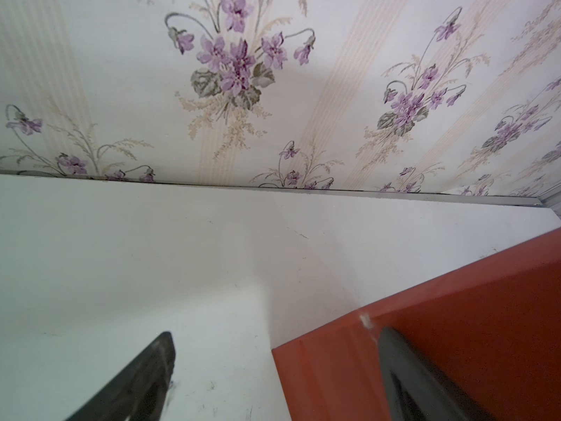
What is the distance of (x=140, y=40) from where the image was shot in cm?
16.5

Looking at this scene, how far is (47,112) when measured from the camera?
0.18m

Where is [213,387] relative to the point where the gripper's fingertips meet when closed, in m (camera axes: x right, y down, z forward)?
(-0.050, 0.073, 0.081)

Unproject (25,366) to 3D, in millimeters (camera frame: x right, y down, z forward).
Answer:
(-159, 91, 149)

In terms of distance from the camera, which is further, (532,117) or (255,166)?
(532,117)

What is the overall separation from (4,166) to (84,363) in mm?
181

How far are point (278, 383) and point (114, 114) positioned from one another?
249mm

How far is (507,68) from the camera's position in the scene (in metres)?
0.28

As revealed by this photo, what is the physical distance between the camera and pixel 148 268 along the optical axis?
0.20 meters

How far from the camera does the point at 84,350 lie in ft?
0.53

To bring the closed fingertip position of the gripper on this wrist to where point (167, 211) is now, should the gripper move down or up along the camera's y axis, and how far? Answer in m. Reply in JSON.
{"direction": "up", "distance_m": 0.048}

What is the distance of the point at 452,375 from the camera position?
0.251ft

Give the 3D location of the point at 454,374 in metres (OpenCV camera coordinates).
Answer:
(0.056, 0.049, 0.076)

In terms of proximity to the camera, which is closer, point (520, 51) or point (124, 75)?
point (124, 75)

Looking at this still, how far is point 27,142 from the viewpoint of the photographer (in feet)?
0.65

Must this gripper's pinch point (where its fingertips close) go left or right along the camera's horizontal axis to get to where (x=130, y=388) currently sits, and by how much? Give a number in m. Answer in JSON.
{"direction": "left", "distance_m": 0.043}

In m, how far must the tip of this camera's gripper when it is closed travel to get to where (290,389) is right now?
0.12

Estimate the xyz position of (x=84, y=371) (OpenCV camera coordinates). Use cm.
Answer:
(-12.9, 9.9, 15.7)

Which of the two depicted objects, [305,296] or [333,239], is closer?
[305,296]

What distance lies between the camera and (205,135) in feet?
0.78

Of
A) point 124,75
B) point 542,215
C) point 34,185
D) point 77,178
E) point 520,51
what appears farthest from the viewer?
point 542,215

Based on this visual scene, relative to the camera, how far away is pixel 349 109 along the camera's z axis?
262 mm

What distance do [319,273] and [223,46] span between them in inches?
8.56

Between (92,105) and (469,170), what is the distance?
22.64 inches

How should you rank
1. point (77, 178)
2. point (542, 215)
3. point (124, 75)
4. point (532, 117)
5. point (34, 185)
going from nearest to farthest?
point (124, 75)
point (34, 185)
point (77, 178)
point (532, 117)
point (542, 215)

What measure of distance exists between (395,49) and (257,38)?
0.437 ft

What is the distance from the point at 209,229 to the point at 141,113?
4.48 inches
